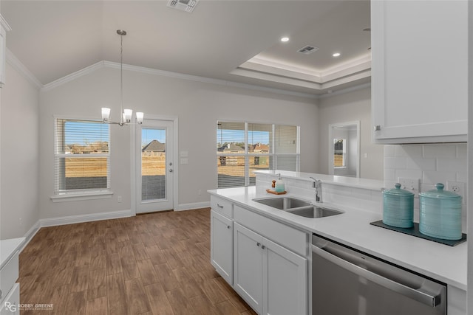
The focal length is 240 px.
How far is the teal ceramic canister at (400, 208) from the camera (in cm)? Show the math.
Edges: (398, 182), (398, 227)
True size ≈ 25.5 cm
Size in the image = 227 - 182 = 45 px
Distance = focal length · true size / size in the image = 240 · 25.5 / 45 = 136.0 cm
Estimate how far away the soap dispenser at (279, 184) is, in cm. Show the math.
Edges: (278, 174), (280, 192)
True size ≈ 19.7 cm
Size in the image = √((280 - 278)² + (192 - 174)²) = 18 px
Distance = focal length · true size / size in the image = 240 · 19.7 / 18 = 262.7 cm
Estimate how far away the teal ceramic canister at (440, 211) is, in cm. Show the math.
Edges: (440, 182), (440, 239)
True size ≈ 27.2 cm
Size in the image = 239 - 182 = 57 px
Distance = focal length · true size / size in the image = 240 · 27.2 / 57 = 114.5 cm
